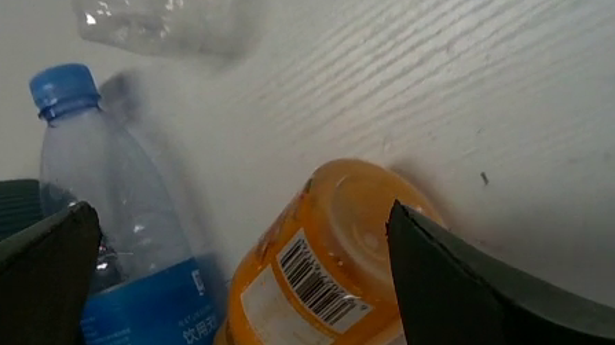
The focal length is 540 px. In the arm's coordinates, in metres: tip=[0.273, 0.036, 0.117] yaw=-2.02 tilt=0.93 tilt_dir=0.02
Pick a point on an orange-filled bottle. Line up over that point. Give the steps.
Orange-filled bottle: pixel (313, 300)
Spot straight below the gripper: (311, 197)
Offset right in the image ~ 0.003 m
Offset up in the image ~ -0.034 m
Image right, in the arm's axes = (cos(yaw), sin(yaw)) = (cos(-2.02), sin(-2.02)) = (-0.434, -0.901)
Image up, in the arm's axes = (-sin(yaw), cos(yaw)) = (0.901, -0.434)
Move = offset right * image right + offset up * image up = 0.003 * (-0.434, -0.901) + (-0.034) * (0.901, -0.434) = (-0.032, 0.012) m
Goal = tip + move = (0.273, 0.036) + (-0.032, 0.012) = (0.241, 0.048) m
Length of the move = sqrt((-0.032)**2 + 0.012**2) = 0.034 m
Lined up before moving (within 0.02 m)? 0.034 >= 0.02, so no
